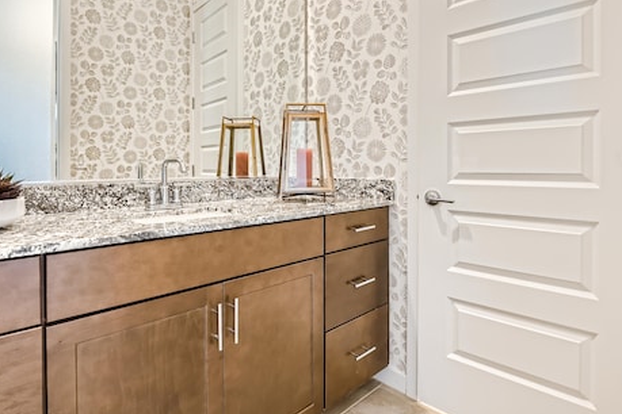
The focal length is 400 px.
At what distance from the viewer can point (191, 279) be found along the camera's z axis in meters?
1.13

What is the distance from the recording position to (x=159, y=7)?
1626 mm

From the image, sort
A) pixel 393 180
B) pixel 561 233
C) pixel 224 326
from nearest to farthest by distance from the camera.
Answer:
pixel 224 326
pixel 561 233
pixel 393 180

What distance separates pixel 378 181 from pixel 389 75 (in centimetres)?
51

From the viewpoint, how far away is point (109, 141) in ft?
5.00

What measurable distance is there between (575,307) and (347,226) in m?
0.81

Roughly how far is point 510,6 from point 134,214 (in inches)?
62.4

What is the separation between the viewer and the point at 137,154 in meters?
1.61

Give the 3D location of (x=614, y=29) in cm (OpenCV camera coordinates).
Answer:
(96, -57, 133)

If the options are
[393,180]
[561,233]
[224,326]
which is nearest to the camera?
[224,326]

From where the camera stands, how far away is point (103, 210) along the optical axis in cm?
149

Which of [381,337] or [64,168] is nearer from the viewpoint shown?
[64,168]

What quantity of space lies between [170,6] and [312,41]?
831mm

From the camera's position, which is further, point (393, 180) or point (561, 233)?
point (393, 180)

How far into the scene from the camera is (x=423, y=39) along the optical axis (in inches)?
68.8

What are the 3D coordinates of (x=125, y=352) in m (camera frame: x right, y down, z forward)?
(-0.47, 0.36, 1.01)

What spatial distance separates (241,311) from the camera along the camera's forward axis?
4.20 feet

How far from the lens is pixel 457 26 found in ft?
5.40

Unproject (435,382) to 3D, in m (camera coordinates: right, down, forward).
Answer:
(0.52, 0.74, 1.85)

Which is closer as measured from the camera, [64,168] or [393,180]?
[64,168]

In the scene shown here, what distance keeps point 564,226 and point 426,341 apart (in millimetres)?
745

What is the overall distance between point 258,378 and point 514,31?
1.52 metres

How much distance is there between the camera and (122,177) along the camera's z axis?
156 cm
